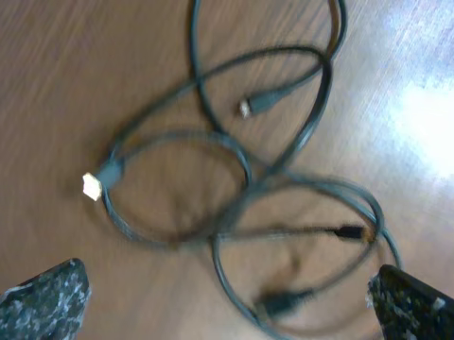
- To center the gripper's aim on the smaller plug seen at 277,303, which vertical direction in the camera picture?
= down
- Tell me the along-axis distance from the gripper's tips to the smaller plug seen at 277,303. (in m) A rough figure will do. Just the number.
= 0.11
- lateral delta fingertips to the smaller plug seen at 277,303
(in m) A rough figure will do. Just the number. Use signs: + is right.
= 0.03
